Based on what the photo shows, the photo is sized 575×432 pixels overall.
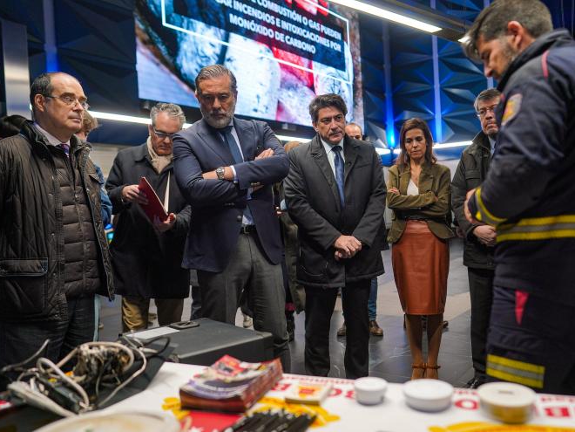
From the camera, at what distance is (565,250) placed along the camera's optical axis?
1147 millimetres

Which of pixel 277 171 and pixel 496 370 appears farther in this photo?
pixel 277 171

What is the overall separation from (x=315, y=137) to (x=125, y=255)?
1.31 m

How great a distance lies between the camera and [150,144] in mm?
2952

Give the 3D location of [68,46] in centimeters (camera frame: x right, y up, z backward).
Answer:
(-272, 210, -592)

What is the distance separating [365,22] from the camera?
448 inches

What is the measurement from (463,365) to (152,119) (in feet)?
8.35

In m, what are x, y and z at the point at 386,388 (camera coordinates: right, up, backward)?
(0.21, -0.36, -0.96)

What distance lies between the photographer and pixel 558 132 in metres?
1.14

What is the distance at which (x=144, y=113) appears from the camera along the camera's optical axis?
256 inches

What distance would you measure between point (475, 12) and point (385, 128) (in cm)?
364

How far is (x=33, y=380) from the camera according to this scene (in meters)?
1.05

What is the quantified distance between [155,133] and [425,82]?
34.3 ft

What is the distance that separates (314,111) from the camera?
100 inches

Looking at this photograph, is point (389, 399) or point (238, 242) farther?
point (238, 242)

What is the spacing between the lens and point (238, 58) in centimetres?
775

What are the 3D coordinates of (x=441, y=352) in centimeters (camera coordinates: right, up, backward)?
(110, -97, -330)

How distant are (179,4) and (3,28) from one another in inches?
166

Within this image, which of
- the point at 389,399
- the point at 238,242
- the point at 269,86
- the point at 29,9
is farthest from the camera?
the point at 269,86

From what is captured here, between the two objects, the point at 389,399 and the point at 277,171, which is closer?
the point at 389,399

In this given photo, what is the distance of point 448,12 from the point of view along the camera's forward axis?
38.3ft

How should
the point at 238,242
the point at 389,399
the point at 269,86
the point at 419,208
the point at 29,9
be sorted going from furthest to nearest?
the point at 269,86 > the point at 29,9 > the point at 419,208 > the point at 238,242 > the point at 389,399

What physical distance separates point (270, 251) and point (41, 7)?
5248mm
